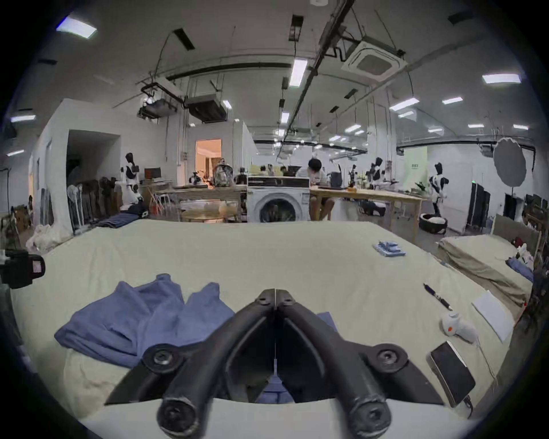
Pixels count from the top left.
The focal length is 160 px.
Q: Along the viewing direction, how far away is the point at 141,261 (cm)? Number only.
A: 46.6
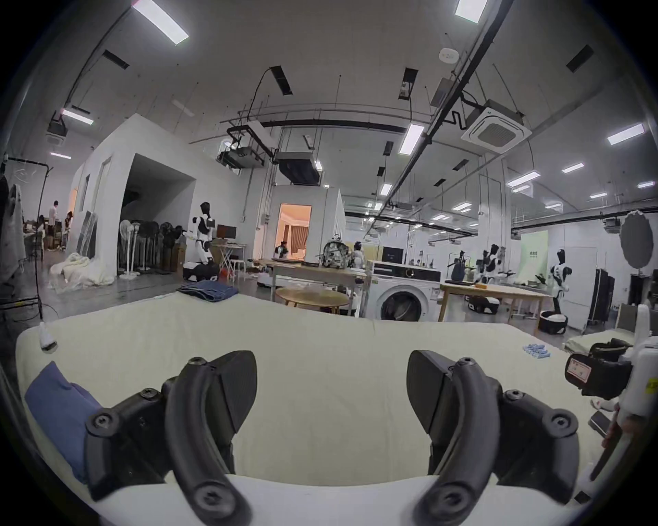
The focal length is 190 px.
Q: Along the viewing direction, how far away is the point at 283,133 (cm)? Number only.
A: 574.4
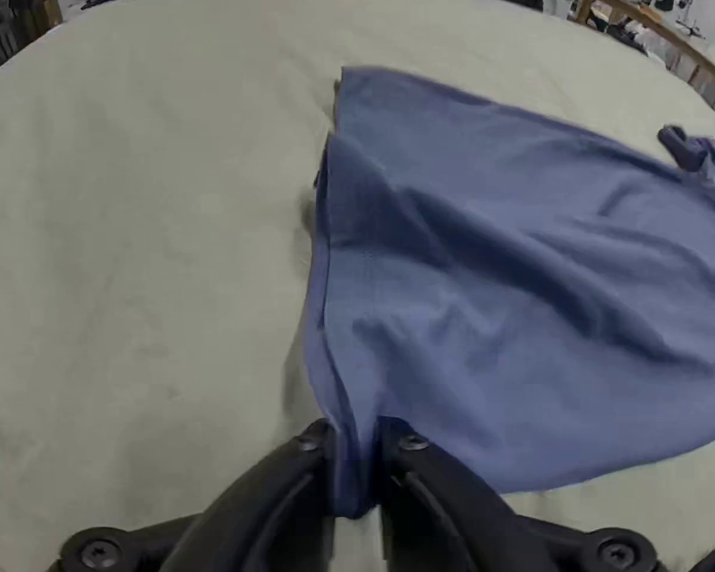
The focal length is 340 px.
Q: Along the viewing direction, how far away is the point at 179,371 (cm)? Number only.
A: 13.0
